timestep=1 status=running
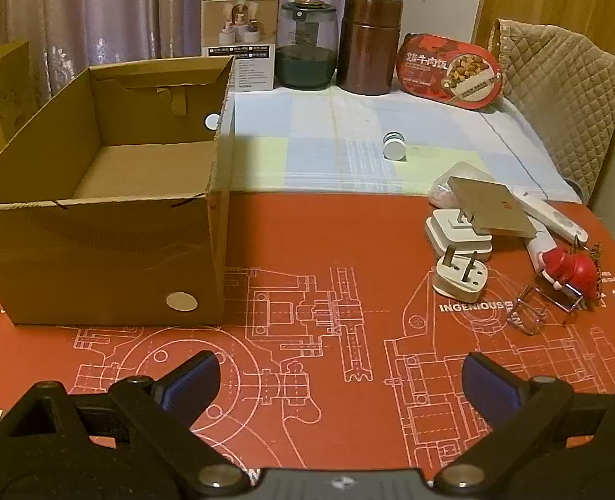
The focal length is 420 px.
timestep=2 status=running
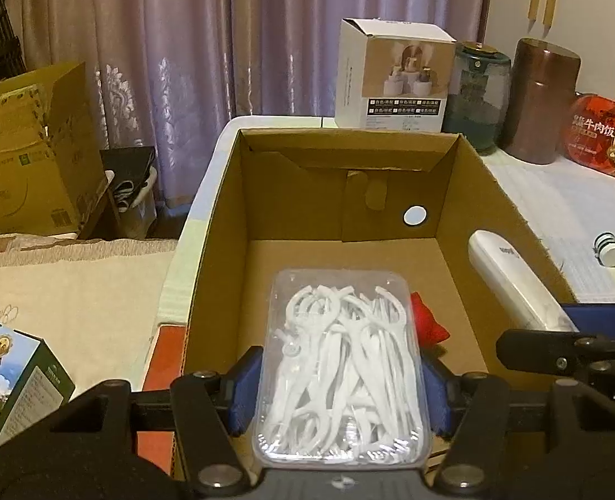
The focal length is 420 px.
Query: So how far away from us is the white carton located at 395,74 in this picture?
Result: 51.4 cm
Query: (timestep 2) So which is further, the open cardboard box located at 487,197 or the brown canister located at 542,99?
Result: the brown canister
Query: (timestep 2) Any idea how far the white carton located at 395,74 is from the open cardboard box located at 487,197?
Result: 27.5 cm
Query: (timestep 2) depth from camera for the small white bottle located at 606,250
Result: 40.6 cm
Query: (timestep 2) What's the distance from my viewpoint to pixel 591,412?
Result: 7.2 cm
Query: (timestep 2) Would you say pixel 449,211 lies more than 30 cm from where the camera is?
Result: yep
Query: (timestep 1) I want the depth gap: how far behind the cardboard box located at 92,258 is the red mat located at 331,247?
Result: 14.9 cm
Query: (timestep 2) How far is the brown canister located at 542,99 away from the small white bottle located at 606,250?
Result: 27.6 cm
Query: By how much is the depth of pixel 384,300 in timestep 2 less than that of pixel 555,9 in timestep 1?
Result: 55.9 cm
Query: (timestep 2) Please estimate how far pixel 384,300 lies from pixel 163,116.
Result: 159.8 cm
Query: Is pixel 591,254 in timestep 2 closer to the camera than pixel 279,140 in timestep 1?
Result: yep
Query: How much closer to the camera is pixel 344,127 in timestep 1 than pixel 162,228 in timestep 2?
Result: 100.9 cm
